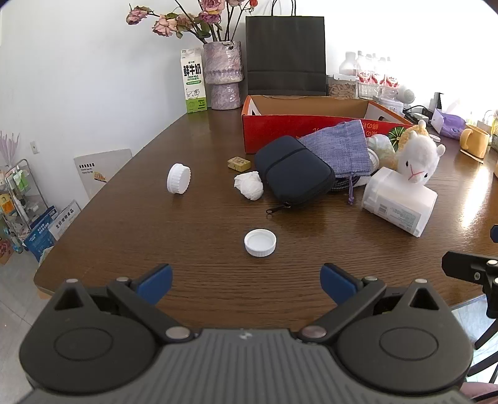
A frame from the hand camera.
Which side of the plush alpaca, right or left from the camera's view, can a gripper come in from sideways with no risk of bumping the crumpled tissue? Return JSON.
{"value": "right"}
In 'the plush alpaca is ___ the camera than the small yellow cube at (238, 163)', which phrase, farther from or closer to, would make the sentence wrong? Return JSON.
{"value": "farther from"}
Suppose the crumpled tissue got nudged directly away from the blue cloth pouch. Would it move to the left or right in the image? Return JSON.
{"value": "left"}
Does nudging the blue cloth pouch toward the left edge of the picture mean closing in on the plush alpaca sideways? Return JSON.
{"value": "no"}
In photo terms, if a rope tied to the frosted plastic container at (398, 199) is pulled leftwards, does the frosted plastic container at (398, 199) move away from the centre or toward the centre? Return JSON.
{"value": "toward the centre"}
